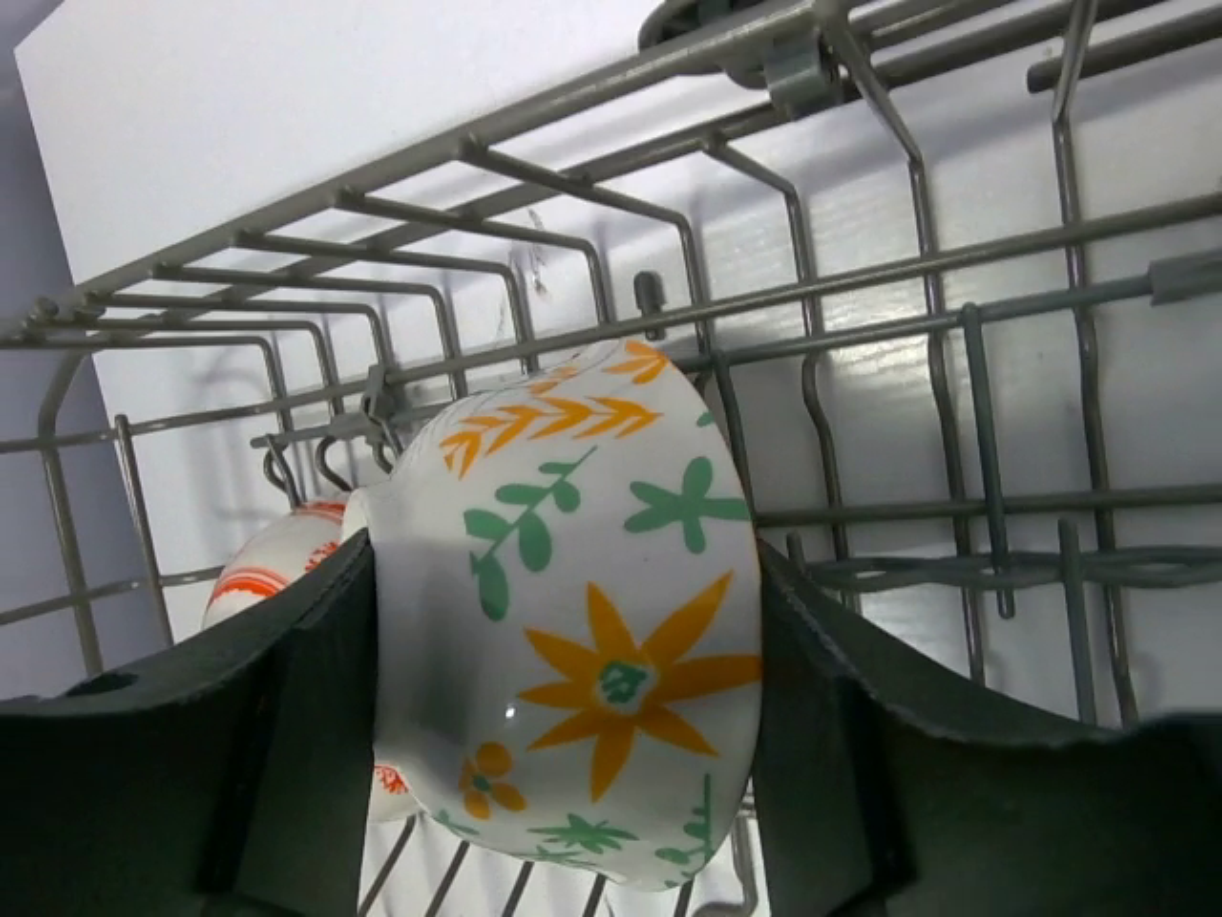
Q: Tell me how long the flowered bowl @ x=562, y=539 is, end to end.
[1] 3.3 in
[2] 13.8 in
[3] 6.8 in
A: [1] 3.3 in
